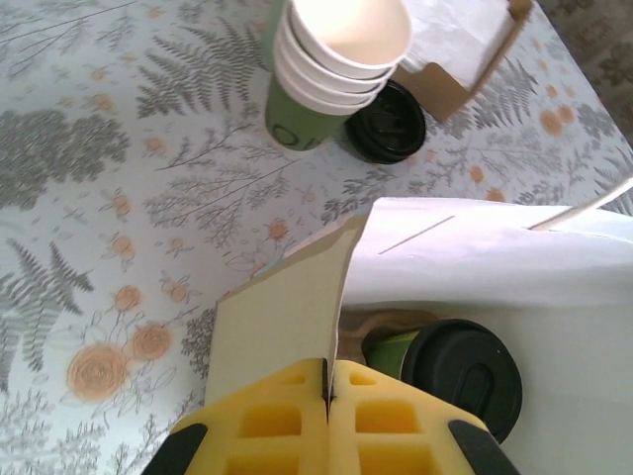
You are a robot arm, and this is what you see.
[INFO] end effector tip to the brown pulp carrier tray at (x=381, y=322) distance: 23.3 centimetres
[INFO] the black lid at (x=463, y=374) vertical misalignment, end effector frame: 11.9 centimetres down
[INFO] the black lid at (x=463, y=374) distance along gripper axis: 11.8 centimetres
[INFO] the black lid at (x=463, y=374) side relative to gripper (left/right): right
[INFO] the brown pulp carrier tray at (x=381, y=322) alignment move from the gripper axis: 4.8 centimetres right; 13.0 centimetres down
